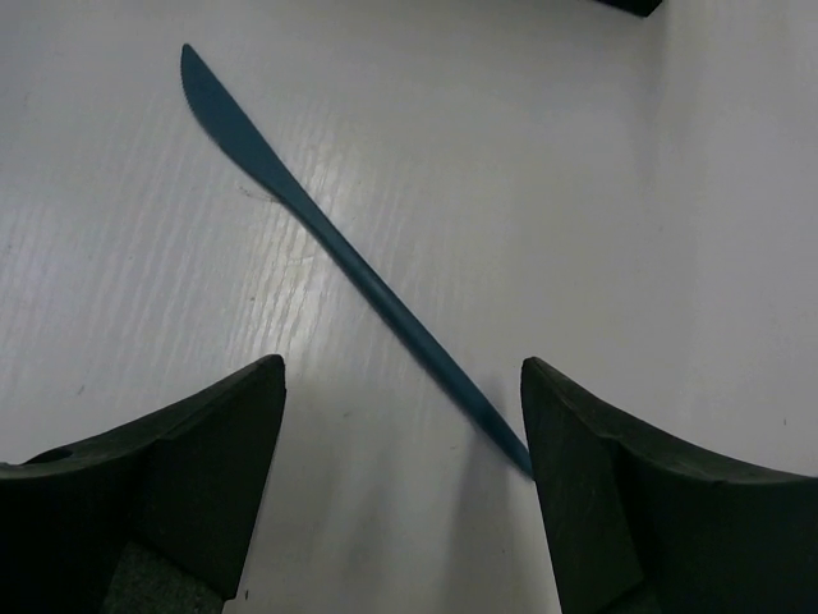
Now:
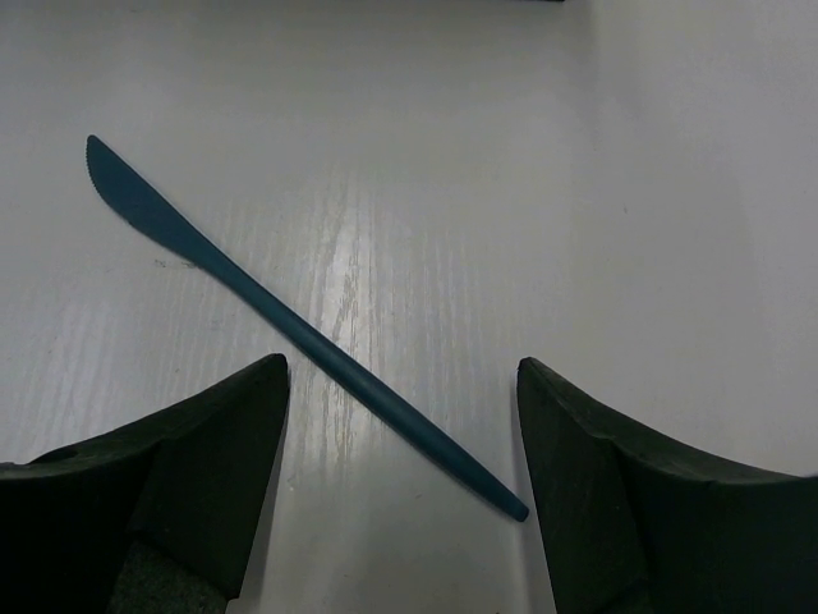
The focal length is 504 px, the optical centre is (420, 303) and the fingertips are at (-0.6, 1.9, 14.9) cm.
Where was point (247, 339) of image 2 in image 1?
[317, 278]
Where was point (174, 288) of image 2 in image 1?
[255, 218]
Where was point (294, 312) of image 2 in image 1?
[363, 260]
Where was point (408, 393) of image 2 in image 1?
[453, 352]
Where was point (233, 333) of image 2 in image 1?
[305, 271]
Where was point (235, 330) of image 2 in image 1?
[308, 268]
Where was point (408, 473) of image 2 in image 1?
[446, 427]
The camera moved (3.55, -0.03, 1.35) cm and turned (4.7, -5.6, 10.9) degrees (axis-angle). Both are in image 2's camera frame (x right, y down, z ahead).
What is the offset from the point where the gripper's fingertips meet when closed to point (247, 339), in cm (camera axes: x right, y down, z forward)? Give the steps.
Match in image 1: (317, 278)
Lens distortion: small
Without the rotation = (317, 278) rotated by (-4.7, 5.6, -10.9) degrees = (368, 334)
Shift in x = 368 - 247 = 121 px
Pixels from centre = 368 - 420 = -52 px
Depth = (focal length * move right - pixels from centre * move ahead) / shift = (504 * 3.55 - (-52) * 1.35) / 121 = (1789.2 - (-70.2)) / 121 = 1859.4 / 121 = 15.4 cm
Right of the camera = (x - centre x) * depth / focal length = (247 - 420) * 15.4 / 504 = -5.3 cm
Down from the camera = (y - centre y) * depth / focal length = (339 - 303) * 15.4 / 504 = 1.1 cm
Offset = (right, down, depth) - fingertips = (-5.3, 1.1, 15.4) - (-0.6, 1.9, 14.9) = (-4.7, -0.8, 0.5) cm
Is that point where the fingertips would close? maybe
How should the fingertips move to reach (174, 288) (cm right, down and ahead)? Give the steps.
Match in image 1: (255, 218)
Lens distortion: small
Without the rotation = (255, 218) rotated by (-4.7, 5.6, -10.9) degrees = (300, 288)
Shift in x = 300 - 174 = 126 px
Pixels from centre = 300 - 420 = -120 px
Depth = (focal length * move right - pixels from centre * move ahead) / shift = (504 * 3.55 - (-120) * 1.35) / 126 = (1789.2 - (-162)) / 126 = 1951.2 / 126 = 15.5 cm
Right of the camera = (x - centre x) * depth / focal length = (174 - 420) * 15.5 / 504 = -7.6 cm
Down from the camera = (y - centre y) * depth / focal length = (288 - 303) * 15.5 / 504 = -0.5 cm
Offset = (right, down, depth) - fingertips = (-7.6, -0.5, 15.5) - (-0.6, 1.9, 14.9) = (-7.0, -2.4, 0.6) cm
Is that point where the fingertips would close? no
